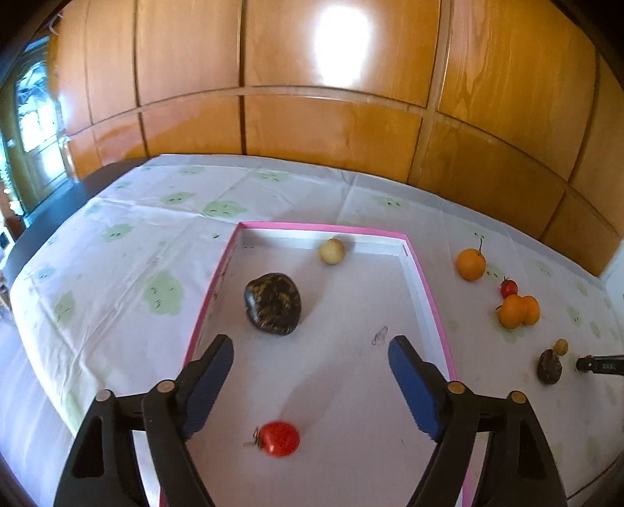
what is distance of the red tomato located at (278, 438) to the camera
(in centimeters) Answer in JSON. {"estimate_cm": 11.3}
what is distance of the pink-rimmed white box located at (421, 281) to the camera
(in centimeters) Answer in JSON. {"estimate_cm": 20.5}
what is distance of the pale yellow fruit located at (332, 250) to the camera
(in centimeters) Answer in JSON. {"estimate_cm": 23.7}
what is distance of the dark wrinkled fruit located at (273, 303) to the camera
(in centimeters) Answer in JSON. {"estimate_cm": 17.5}
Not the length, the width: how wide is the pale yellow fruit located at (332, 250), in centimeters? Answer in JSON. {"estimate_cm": 2.7}
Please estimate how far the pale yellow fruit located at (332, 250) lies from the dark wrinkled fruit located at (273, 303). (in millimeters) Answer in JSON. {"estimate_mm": 91}
